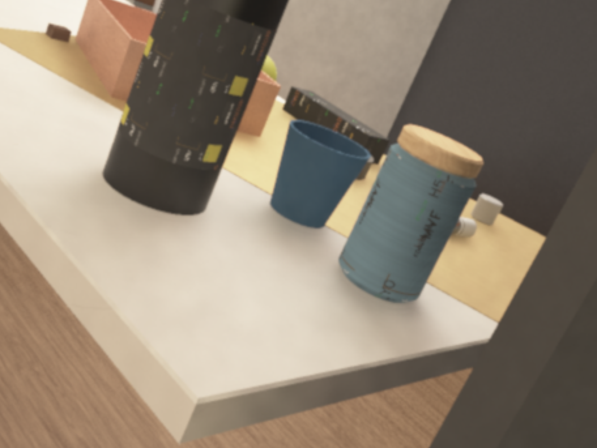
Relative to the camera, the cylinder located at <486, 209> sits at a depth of 93 centimetres.
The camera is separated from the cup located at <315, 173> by 63 centimetres.
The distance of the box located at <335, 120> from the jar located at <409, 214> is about 48 centimetres.
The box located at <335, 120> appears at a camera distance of 101 centimetres.
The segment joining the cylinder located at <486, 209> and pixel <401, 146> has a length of 41 centimetres.
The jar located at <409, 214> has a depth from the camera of 55 centimetres.
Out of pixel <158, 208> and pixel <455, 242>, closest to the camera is pixel <158, 208>.
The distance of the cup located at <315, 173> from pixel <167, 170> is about 14 centimetres.
